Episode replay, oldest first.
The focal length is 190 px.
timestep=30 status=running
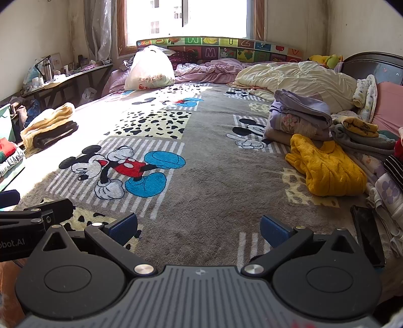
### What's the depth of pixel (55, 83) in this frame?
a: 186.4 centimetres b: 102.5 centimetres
b

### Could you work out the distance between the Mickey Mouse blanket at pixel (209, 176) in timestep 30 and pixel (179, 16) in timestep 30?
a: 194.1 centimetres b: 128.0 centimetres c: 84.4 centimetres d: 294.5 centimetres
a

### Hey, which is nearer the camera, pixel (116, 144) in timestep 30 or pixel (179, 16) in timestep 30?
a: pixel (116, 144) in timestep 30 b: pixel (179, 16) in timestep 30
a

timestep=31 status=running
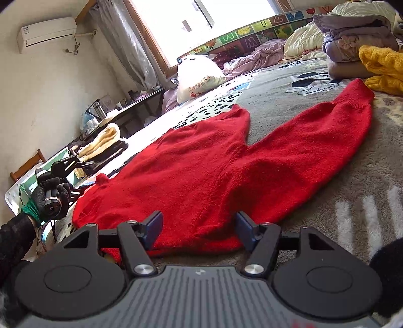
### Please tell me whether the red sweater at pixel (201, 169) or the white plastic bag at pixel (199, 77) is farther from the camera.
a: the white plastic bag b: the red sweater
a

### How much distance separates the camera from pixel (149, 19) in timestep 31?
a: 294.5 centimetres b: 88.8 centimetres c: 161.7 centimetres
c

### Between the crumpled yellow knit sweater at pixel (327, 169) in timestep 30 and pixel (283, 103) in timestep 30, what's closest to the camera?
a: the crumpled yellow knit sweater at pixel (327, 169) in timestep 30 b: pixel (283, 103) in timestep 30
a

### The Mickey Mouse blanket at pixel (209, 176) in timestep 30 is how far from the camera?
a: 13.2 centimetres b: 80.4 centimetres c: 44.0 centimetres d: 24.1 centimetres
c

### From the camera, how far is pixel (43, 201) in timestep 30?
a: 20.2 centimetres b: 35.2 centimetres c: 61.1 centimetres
b

